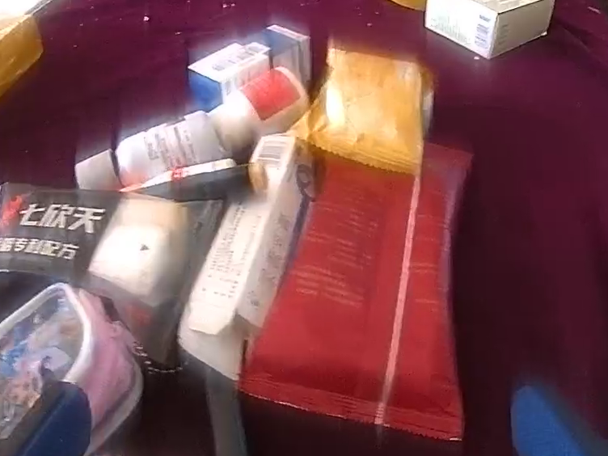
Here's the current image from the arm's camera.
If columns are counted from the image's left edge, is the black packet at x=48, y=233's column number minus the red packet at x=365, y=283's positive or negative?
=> negative
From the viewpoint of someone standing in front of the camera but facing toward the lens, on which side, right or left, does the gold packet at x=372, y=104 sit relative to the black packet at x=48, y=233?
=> left
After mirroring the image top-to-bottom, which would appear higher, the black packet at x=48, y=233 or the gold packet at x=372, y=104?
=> the black packet
